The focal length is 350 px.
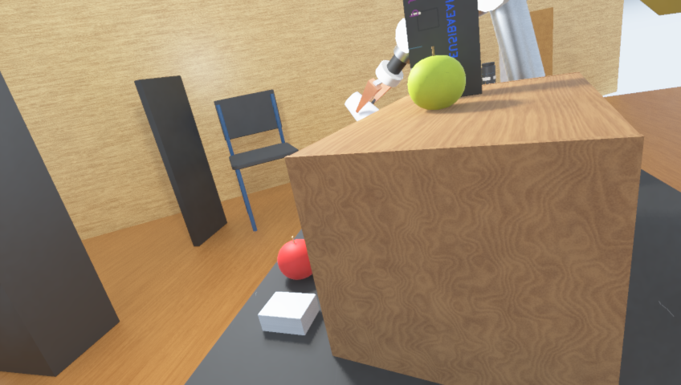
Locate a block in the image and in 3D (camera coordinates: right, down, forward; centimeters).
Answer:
(289, 313), at (-6.2, 14.8, 43.3)

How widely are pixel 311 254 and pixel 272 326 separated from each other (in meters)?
0.153

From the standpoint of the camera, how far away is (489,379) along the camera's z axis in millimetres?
305

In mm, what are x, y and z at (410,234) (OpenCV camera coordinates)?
(57, 34, 286)

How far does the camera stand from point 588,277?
0.776 ft

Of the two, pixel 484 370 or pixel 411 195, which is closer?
pixel 411 195

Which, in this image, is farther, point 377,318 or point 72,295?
point 72,295

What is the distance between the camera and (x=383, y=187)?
0.923 feet

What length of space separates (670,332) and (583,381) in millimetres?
153

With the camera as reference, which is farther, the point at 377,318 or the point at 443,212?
the point at 377,318

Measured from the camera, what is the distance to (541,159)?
0.222m

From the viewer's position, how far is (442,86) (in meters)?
0.375

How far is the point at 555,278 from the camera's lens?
0.809ft

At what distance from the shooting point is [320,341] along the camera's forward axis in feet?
1.361

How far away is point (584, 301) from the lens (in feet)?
0.799

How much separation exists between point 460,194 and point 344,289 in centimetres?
15.2

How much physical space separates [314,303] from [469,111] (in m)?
0.296

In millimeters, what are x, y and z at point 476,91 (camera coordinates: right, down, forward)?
(179, -134, 465)
